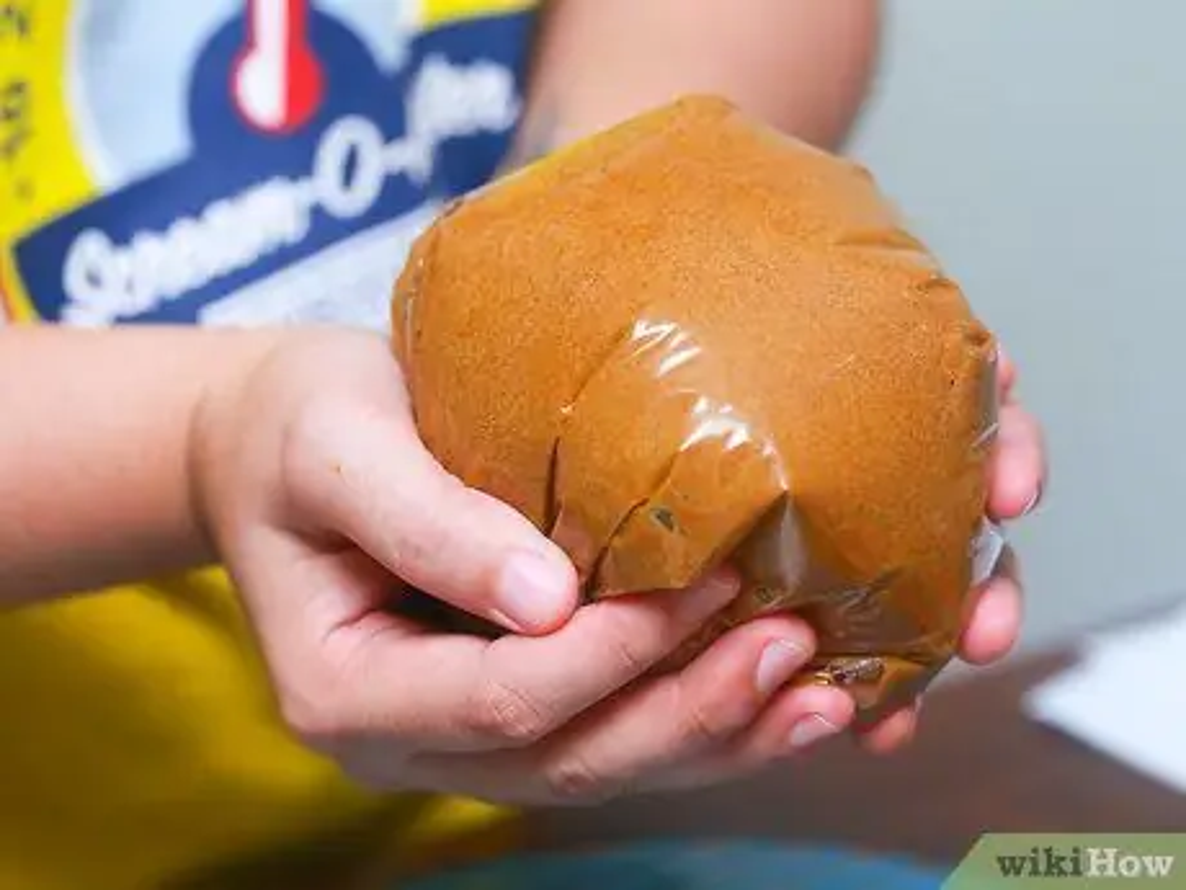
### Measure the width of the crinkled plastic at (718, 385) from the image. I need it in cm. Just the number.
12.8

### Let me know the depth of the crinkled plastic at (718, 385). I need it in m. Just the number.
0.534

